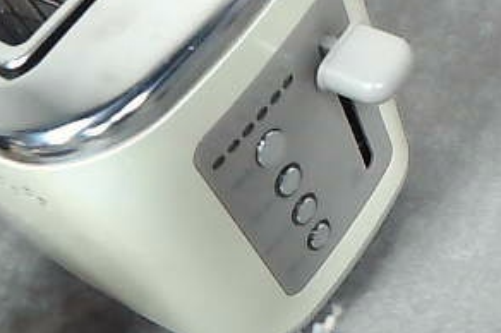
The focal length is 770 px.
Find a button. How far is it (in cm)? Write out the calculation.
Location: (366, 64)
Edges: (327, 51), (405, 78)
Size in pixels = √((405 - 327)² + (78 - 51)²) = 83 px
Actual size ≈ 2.9 cm
Distance from the camera = focal length × actual size / size in pixels = 770 × 2.9 / 83 = 26.9 cm
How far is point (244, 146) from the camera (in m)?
0.26
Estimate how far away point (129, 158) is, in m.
0.23
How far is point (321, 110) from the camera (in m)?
0.29
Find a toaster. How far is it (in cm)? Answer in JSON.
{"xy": [110, 16], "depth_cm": 24.0}
